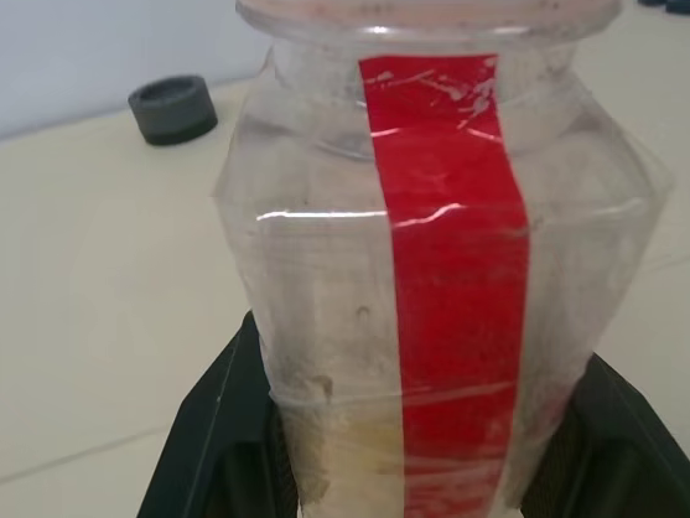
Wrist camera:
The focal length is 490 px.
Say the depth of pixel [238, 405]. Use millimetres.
64 mm
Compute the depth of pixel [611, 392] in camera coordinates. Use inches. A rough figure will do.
3 in
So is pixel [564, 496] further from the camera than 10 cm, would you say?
no
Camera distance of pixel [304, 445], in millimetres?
65 mm
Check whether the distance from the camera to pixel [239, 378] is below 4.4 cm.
no
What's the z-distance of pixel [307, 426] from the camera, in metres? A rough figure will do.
0.06 m
